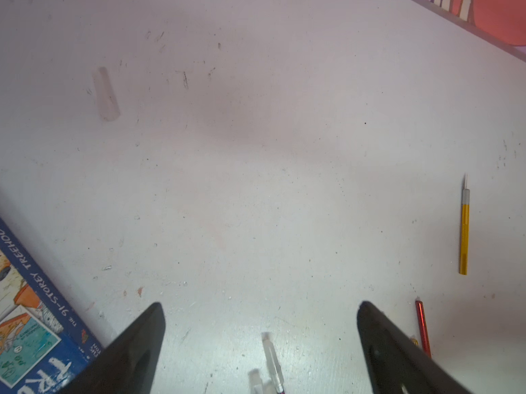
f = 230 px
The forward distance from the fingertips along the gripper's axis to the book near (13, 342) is 3.6 centimeters.
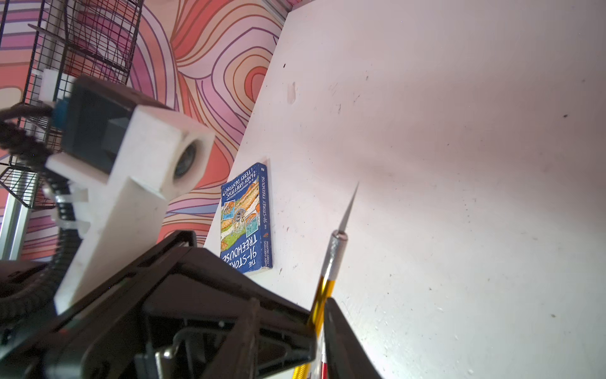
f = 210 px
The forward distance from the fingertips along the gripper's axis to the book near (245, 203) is 31.5 centimeters.
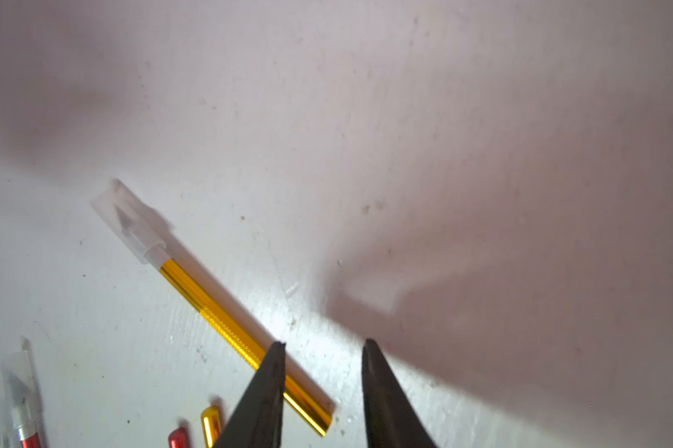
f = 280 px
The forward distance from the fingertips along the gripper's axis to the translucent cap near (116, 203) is 6.6 centimeters.
